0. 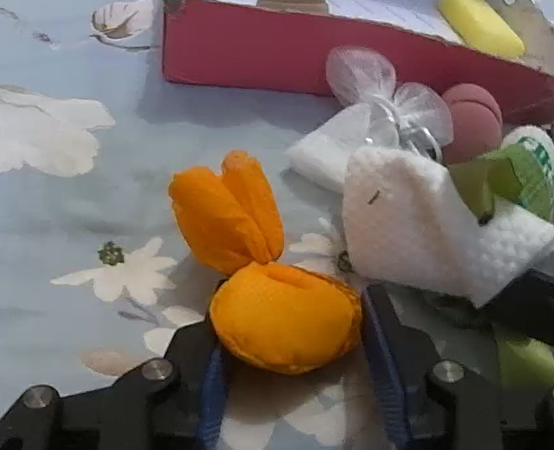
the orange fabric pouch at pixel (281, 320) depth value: 91mm.
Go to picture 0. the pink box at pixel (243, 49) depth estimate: 166mm.
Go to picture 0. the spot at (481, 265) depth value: 103mm.
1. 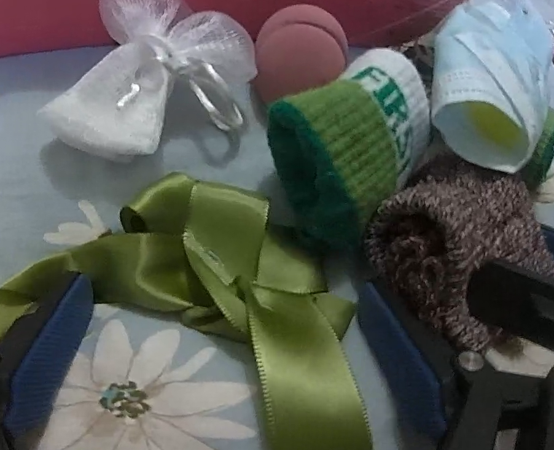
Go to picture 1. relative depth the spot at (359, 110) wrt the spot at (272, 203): -22mm.
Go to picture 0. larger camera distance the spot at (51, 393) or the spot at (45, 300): The spot at (45, 300).
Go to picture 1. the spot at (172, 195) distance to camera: 101mm.
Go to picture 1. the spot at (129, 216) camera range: 101mm.
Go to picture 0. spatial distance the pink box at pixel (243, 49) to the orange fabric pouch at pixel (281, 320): 125mm.
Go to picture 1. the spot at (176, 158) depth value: 123mm.
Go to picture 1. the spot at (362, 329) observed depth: 109mm.
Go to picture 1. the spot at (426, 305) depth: 105mm.
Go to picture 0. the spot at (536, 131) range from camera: 155mm.
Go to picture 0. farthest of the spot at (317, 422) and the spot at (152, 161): The spot at (152, 161).
